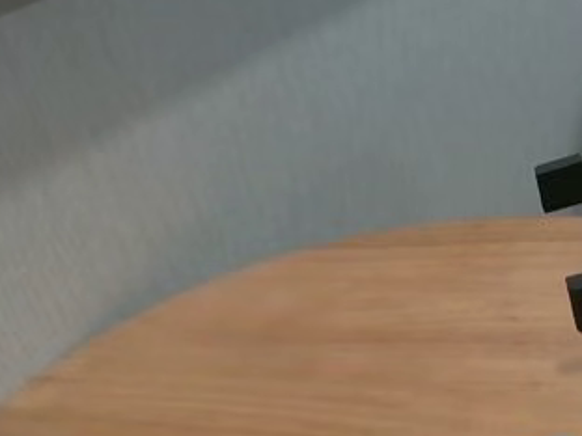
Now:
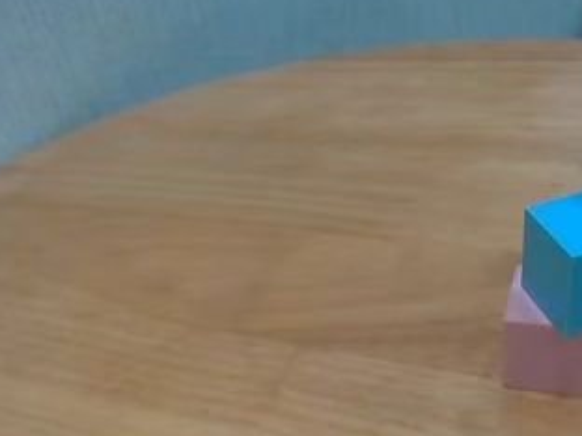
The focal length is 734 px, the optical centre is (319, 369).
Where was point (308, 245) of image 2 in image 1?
out of view
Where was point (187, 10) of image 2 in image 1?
[199, 210]
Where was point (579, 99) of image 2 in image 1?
[555, 285]
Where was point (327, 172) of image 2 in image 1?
[329, 375]
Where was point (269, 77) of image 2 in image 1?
[275, 269]
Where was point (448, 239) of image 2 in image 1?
out of view
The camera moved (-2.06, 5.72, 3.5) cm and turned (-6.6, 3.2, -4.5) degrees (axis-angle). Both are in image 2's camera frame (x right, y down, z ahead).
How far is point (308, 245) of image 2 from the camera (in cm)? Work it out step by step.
Match in image 1: out of view, so can't triangulate
Depth by eye ≈ 33.4 cm
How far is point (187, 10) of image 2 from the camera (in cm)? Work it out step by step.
Match in image 1: (199, 210)
Lens distortion: small
With the camera's turn undone = (199, 210) rotated by (6.6, -3.2, 4.5) degrees = (169, 106)
Parallax in y = 106 - 10 = 96 px
Pixels from centre = 106 - 369 = -263 px
Depth = (focal length * move down - pixels from centre * move ahead) / parallax = (734 * 5.72 - (-263) * 3.5) / 96 = (4198.48 - (-920.5)) / 96 = 5118.98 / 96 = 53.3 cm
